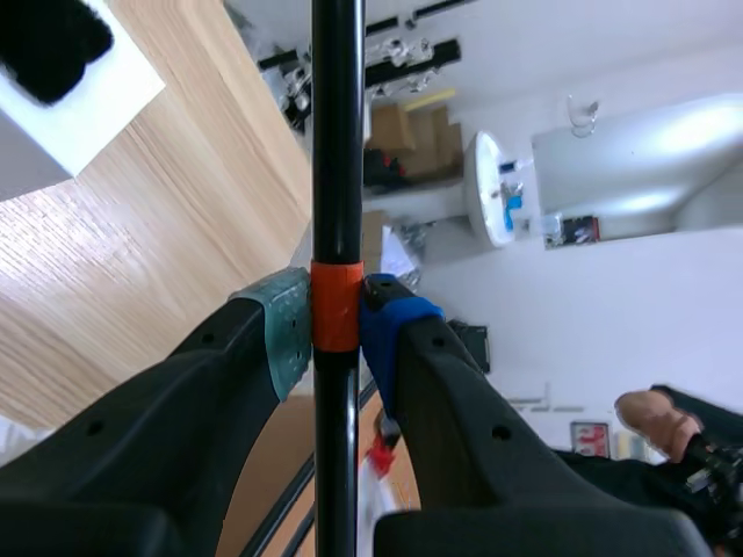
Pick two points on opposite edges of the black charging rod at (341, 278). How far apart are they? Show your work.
Physical size ≈ 1.2 cm
Edge pixels: (310, 278), (361, 278)
Size in the image = 361 - 310 = 51 px
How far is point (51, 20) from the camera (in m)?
0.244
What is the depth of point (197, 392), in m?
0.073
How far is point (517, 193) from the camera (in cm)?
231.1
